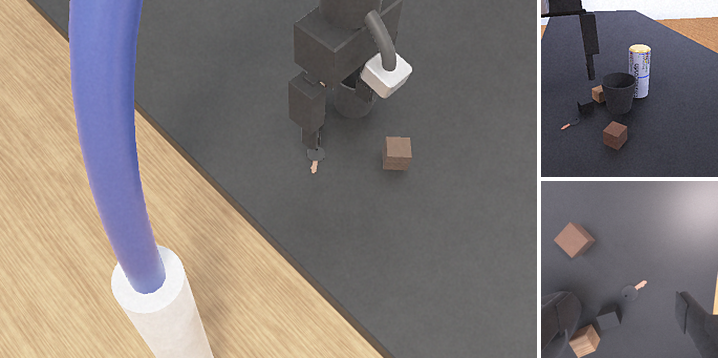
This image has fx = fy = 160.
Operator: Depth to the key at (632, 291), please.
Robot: Roughly 10.0 in
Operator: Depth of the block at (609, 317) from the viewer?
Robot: Roughly 9.4 in
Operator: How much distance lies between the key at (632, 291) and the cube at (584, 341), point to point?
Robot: Roughly 4.1 in
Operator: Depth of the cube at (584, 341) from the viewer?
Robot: Roughly 9.6 in
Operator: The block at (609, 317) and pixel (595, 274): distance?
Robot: Roughly 2.8 in
